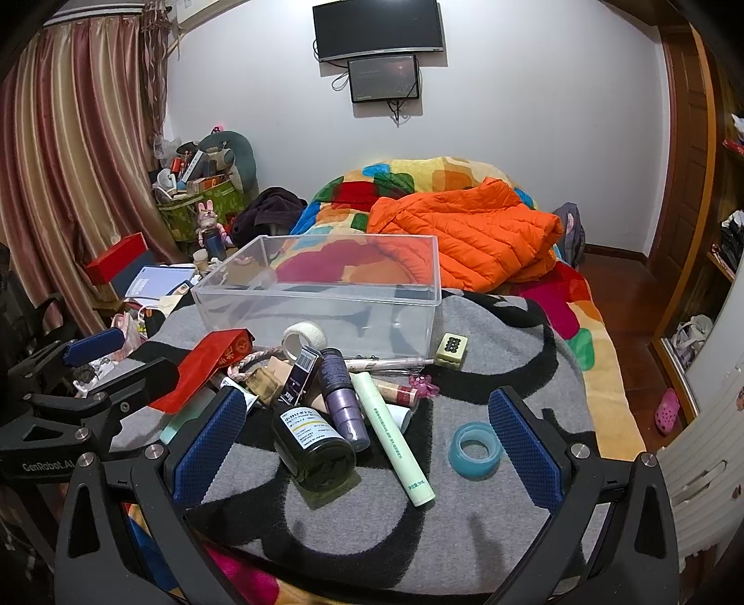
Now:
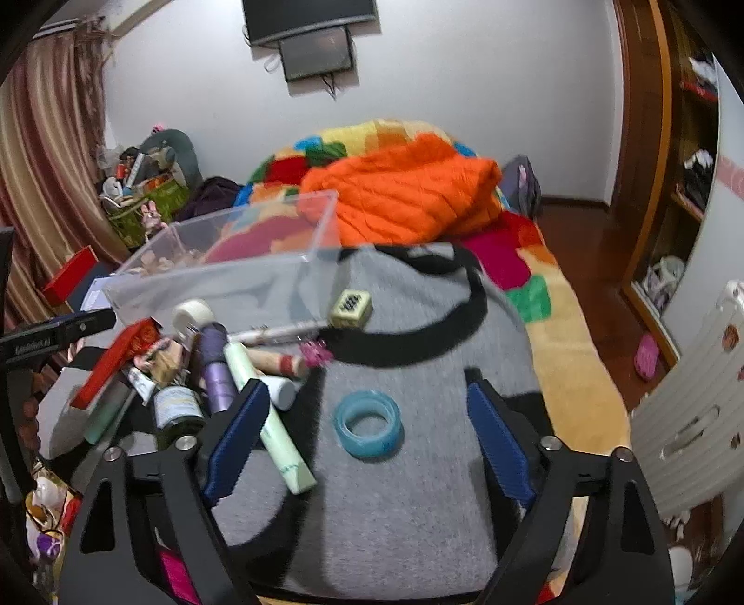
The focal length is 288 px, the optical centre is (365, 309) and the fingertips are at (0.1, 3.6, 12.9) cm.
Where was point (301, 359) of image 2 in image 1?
[415, 392]
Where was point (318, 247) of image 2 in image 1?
[440, 295]
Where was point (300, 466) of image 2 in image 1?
[425, 483]
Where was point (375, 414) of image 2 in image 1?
[476, 442]
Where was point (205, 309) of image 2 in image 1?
[320, 333]
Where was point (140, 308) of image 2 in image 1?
[224, 314]
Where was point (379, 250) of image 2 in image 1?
[468, 297]
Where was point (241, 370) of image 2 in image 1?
[371, 398]
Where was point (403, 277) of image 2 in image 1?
[492, 326]
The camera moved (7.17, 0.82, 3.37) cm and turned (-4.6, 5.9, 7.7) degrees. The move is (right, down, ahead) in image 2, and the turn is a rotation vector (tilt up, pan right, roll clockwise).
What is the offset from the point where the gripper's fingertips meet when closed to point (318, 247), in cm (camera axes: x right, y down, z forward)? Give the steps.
Same point in image 1: (440, 295)
Lens distortion: small
Without the rotation = (440, 295) rotated by (4.6, -5.9, -7.7) degrees = (406, 264)
Shift in x = 406 - 318 = 88 px
Pixels from centre = 406 - 365 = 41 px
Depth = (focal length * move right - pixels from centre * move ahead) / shift = (288 * 7.17 - 41 * 3.37) / 88 = (2064.96 - 138.17) / 88 = 1926.79 / 88 = 21.9 cm
Right of the camera = (x - centre x) * depth / focal length = (318 - 365) * 21.9 / 288 = -3.6 cm
Down from the camera = (y - centre y) * depth / focal length = (247 - 309) * 21.9 / 288 = -4.7 cm
From the fingertips = (right, down, depth) - fingertips = (-3.6, -4.7, 21.9) - (0.1, 3.6, 12.9) = (-3.7, -8.3, 9.0) cm
Would the fingertips close on that exact spot? no
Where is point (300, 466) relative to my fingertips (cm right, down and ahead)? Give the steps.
Same point in image 1: (425, 483)
Lens distortion: too large to triangulate
Estimated depth: about 13.8 cm
Right of the camera: about -3.5 cm
Down from the camera: about 8.6 cm
From the fingertips = (right, down, depth) - fingertips = (-3.5, 8.6, 13.8) - (0.1, 3.6, 12.9) = (-3.6, 5.0, 0.9) cm
Would the fingertips close on that exact spot? no
